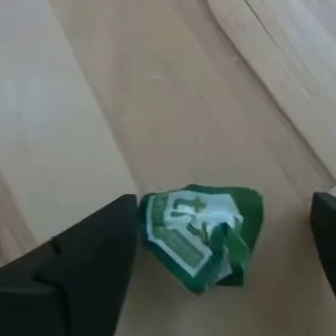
In the real world, how wide is the crumpled green-and-white Stevia packet @ x=201, y=234 (cm)? Roughly is fine. Spell it out.
three centimetres

